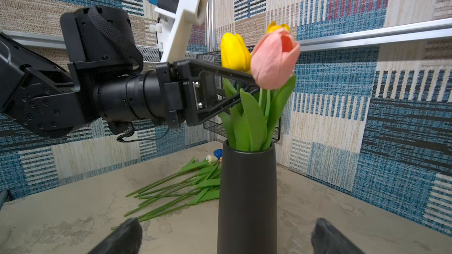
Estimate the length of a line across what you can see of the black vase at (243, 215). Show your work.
Physical span ≈ 8.1 cm
Opposite edges: (218, 215), (276, 216)
Span in the image = sqrt((276 - 218)^2 + (216 - 215)^2) = 58 px
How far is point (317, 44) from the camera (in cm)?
48.6
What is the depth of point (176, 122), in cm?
18.9
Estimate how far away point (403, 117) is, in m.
0.419
